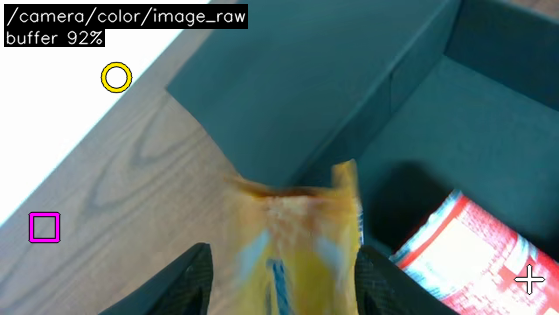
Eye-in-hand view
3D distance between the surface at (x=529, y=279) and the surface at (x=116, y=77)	46.8 cm
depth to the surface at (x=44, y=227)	37.1 cm
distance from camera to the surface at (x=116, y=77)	39.1 cm
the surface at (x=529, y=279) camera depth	14.7 cm
